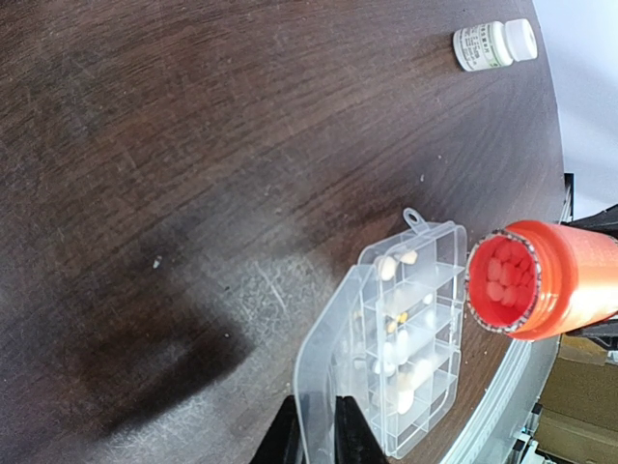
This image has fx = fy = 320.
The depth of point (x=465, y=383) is 249 mm.
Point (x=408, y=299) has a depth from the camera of 150 mm.
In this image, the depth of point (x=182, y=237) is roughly 88 mm.
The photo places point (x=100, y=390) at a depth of 75 mm.
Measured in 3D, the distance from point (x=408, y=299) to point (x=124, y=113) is 138 mm.
